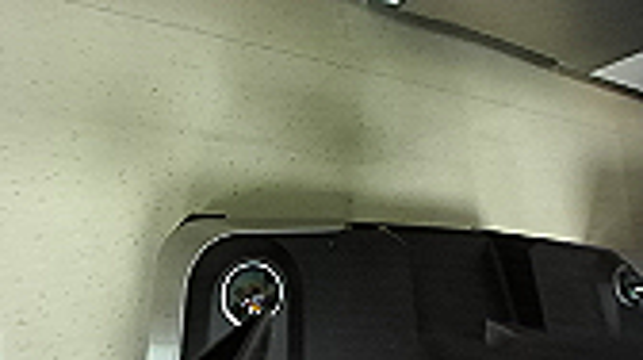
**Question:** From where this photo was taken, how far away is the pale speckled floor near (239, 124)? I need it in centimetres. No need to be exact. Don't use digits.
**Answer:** sixty-two centimetres

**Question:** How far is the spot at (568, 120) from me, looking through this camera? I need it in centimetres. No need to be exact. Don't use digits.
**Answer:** one hundred two centimetres

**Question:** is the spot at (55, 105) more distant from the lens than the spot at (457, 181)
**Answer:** nope

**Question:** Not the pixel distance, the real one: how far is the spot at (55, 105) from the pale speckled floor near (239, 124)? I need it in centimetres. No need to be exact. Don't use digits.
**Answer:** twenty-seven centimetres

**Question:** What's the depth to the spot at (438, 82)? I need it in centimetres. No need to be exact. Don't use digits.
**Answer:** eighty-three centimetres

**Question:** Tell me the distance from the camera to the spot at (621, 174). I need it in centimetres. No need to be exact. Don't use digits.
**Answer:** one hundred nine centimetres

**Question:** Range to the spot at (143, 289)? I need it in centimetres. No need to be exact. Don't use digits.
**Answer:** fifty-two centimetres

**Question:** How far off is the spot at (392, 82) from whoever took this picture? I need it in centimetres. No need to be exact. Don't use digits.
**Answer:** seventy-eight centimetres

